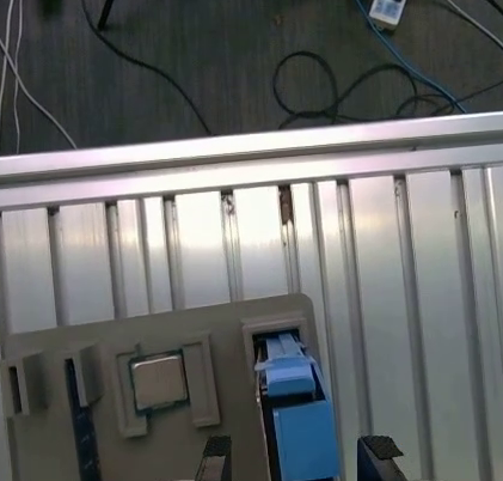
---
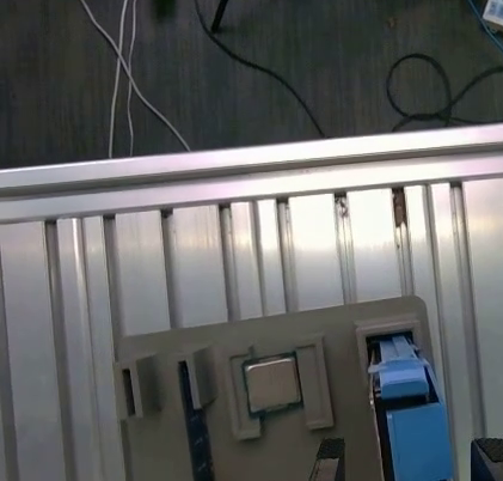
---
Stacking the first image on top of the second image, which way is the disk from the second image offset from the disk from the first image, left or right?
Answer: Right
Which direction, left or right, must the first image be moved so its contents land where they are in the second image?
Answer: Right
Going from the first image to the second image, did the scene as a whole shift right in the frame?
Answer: Yes
